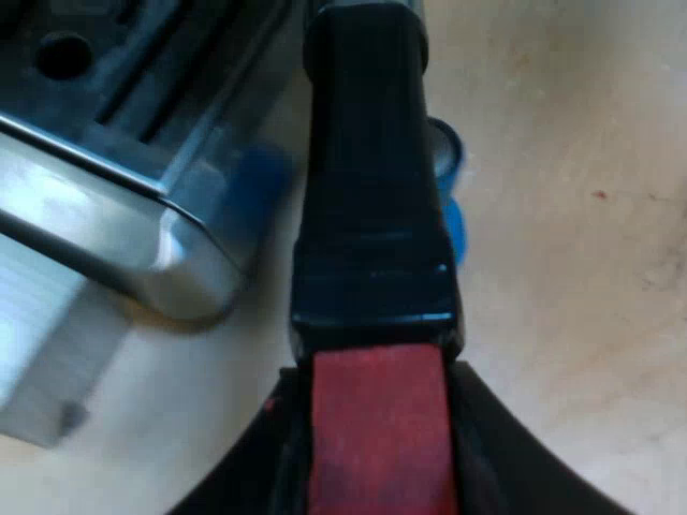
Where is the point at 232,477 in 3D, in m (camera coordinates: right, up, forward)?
(-0.015, -0.025, 0.081)

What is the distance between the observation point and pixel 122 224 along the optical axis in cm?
20.1

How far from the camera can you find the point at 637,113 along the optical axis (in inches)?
11.46

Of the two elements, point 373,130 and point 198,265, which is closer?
point 373,130

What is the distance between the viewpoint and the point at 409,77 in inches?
4.87

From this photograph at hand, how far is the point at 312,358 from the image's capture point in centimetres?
9.9

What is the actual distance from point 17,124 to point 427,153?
0.153m

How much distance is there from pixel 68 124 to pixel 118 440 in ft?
0.355

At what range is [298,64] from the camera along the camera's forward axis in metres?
0.231

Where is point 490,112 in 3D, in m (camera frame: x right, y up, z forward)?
(0.061, 0.072, 0.289)

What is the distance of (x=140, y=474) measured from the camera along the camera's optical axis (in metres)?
0.226

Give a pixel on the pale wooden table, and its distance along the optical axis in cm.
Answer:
(580, 268), 26.2 cm

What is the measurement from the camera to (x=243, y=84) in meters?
0.221

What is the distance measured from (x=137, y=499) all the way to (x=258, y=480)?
0.532 ft

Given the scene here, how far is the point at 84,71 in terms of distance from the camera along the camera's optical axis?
21.8 centimetres

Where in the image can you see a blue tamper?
(453,209)

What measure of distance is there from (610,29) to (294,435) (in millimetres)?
282

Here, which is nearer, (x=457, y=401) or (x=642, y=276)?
(x=457, y=401)

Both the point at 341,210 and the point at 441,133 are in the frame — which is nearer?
the point at 341,210
